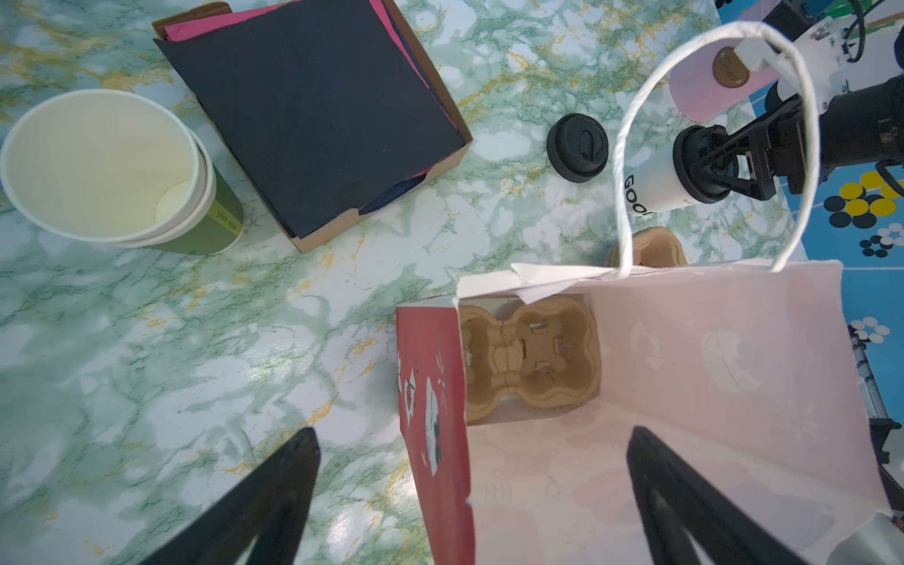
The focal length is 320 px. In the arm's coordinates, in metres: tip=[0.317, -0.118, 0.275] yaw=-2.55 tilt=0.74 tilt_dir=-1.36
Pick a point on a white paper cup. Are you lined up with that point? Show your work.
White paper cup: at (101, 161)
Spot straight below the gripper: (447, 425)
Error right in the image ≈ -0.198 m
Error up in the image ≈ 0.133 m
Image right, in the arm's axes = (cos(yaw), sin(yaw)) = (cos(-2.55), sin(-2.55)) = (-0.830, -0.558)
Image up, in the arm's axes = (-sin(yaw), cos(yaw)) = (0.558, -0.830)
Move = error right * image right + error up * image up = -0.198 * (-0.830, -0.558) + 0.133 * (0.558, -0.830) = (0.239, 0.000) m
Target = tip + move = (0.317, -0.118) + (0.239, 0.000) = (0.556, -0.118) m
Length of the move = sqrt(0.239^2 + 0.000^2) = 0.239 m
Lined up (within 0.02 m)? 0.239 >= 0.02, so no
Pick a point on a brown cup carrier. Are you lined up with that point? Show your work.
Brown cup carrier: at (532, 356)
Spot straight below the gripper: (447, 425)
Error right in the image ≈ 0.166 m
Error up in the image ≈ 0.008 m
Image right, in the arm's axes = (cos(yaw), sin(yaw)) = (cos(-2.55), sin(-2.55)) = (-0.830, -0.558)
Image up, in the arm's axes = (-sin(yaw), cos(yaw)) = (0.558, -0.830)
Move = error right * image right + error up * image up = 0.166 * (-0.830, -0.558) + 0.008 * (0.558, -0.830) = (-0.133, -0.099) m
Target = tip + move = (0.317, -0.118) + (-0.133, -0.099) = (0.184, -0.217) m
Length of the move = sqrt((-0.133)^2 + (-0.099)^2) = 0.166 m
Lined up (within 0.02 m)? 0.166 >= 0.02, so no
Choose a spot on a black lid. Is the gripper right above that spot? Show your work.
Black lid: at (576, 142)
Spot straight below the gripper: (447, 425)
Error right in the image ≈ 0.232 m
Error up in the image ≈ 0.270 m
Image right, in the arm's axes = (cos(yaw), sin(yaw)) = (cos(-2.55), sin(-2.55)) = (-0.830, -0.558)
Image up, in the arm's axes = (-sin(yaw), cos(yaw)) = (0.558, -0.830)
Move = error right * image right + error up * image up = 0.232 * (-0.830, -0.558) + 0.270 * (0.558, -0.830) = (-0.042, -0.354) m
Target = tip + move = (0.317, -0.118) + (-0.042, -0.354) = (0.275, -0.472) m
Length of the move = sqrt((-0.042)^2 + (-0.354)^2) = 0.356 m
Lined up (within 0.02 m)? 0.356 >= 0.02, so no
